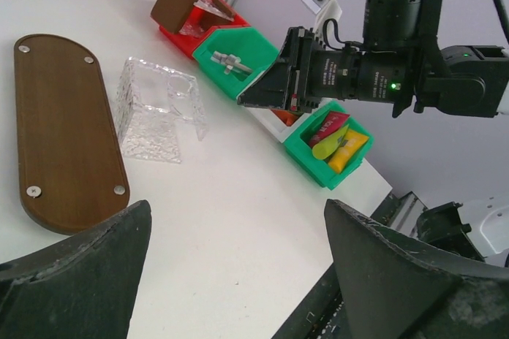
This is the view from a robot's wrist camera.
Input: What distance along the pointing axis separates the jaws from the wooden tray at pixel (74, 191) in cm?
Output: Approximately 10.1 centimeters.
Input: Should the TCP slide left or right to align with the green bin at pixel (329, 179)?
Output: Right.
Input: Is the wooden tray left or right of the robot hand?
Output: Left.
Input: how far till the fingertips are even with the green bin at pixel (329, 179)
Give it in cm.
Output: Approximately 25.6 centimeters.
